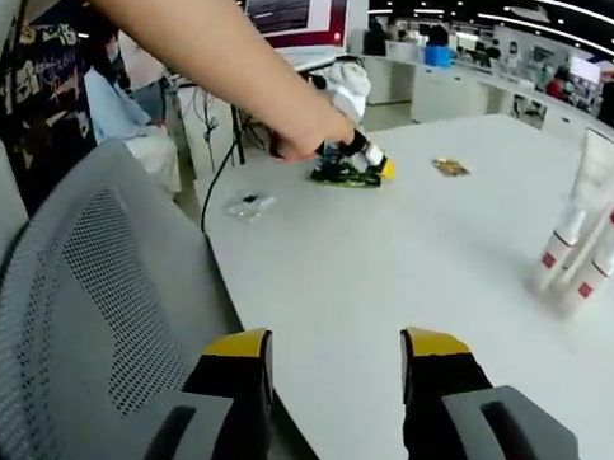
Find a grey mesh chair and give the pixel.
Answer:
[66,320]

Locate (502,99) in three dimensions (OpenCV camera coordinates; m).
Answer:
(2.248, -1.514, 2.242)

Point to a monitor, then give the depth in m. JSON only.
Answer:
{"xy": [296, 10], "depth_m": 0.534}

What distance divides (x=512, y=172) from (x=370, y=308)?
0.47 m

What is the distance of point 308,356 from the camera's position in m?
0.22

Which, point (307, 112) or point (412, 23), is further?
point (412, 23)

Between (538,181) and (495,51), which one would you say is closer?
(538,181)

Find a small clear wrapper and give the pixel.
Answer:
(248, 206)

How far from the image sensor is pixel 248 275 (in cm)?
29.4

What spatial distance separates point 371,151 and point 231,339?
0.31 meters

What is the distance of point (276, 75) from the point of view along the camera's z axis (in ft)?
0.69

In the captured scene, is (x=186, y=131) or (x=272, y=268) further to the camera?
(x=186, y=131)

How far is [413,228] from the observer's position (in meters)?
0.33

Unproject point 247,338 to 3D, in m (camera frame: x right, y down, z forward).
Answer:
(-0.024, 0.043, 0.099)

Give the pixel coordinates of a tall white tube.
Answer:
[593,184]

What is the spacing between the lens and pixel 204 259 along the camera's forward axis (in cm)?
31.2

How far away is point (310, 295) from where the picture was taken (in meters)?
0.27

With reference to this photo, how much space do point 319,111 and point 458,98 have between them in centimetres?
275.4

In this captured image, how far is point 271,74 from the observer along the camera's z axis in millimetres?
206

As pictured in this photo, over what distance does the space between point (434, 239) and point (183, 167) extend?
2229 millimetres

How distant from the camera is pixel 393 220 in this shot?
349mm

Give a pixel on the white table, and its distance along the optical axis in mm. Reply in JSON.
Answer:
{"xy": [435, 258], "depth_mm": 289}
